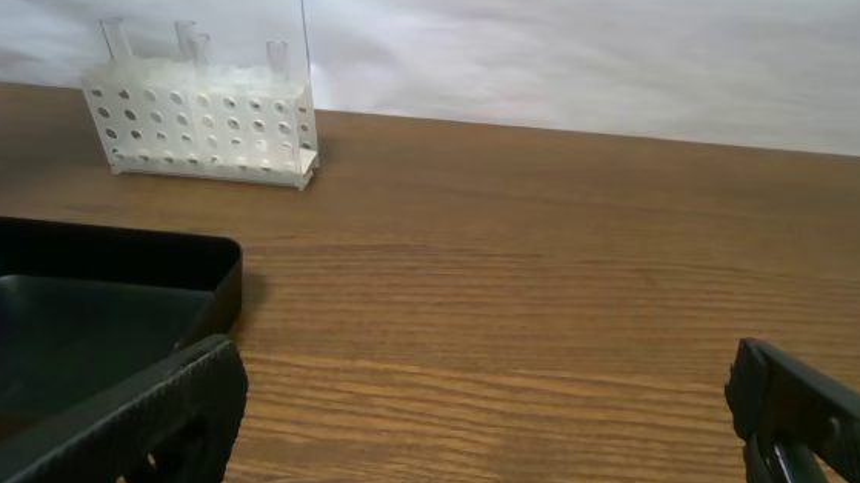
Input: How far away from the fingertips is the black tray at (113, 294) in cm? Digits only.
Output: 33.7
